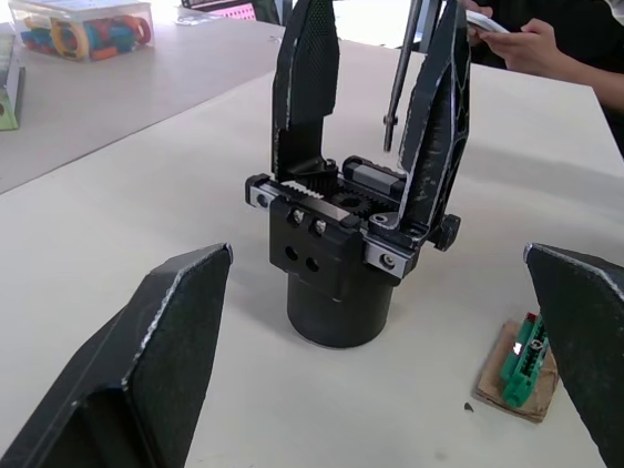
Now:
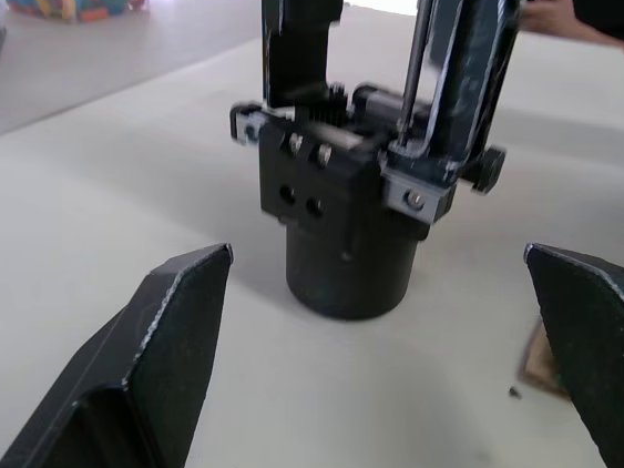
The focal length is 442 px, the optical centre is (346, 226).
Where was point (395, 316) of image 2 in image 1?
[375, 344]
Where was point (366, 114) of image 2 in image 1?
[353, 181]
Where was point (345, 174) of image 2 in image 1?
[336, 243]
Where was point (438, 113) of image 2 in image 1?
[407, 200]
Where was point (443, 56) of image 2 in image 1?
[411, 163]
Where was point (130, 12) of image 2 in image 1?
[137, 49]
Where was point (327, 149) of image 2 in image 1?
[322, 223]
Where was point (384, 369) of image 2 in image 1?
[365, 388]
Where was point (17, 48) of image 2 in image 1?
[37, 88]
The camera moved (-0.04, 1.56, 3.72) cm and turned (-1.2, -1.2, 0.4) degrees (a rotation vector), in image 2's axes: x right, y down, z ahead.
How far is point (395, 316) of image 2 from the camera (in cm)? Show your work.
Same point in image 1: (375, 344)
Lens distortion: small
Corrected for the turn = (375, 344) rotated by (1.2, 1.2, -0.4) degrees = (385, 334)
Parallax in y = 334 - 316 = 18 px
Pixels from centre = 334 - 226 = 108 px
Depth = (focal length × move down - pixels from centre × move ahead) / parallax = (442 × 1.56 - 108 × 3.72) / 18 = (689.52 - 401.76) / 18 = 287.76 / 18 = 16.0 cm
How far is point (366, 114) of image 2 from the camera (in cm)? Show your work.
Same point in image 1: (353, 181)
Lens distortion: small
Corrected for the turn = (353, 181) rotated by (1.2, 1.2, -0.4) degrees = (362, 172)
Parallax in y = 172 - 114 = 58 px
Pixels from centre = 172 - 226 = -54 px
Depth = (focal length × move down - pixels from centre × move ahead) / parallax = (442 × 1.56 - (-54) × 3.72) / 58 = (689.52 - (-200.88)) / 58 = 890.4 / 58 = 15.4 cm
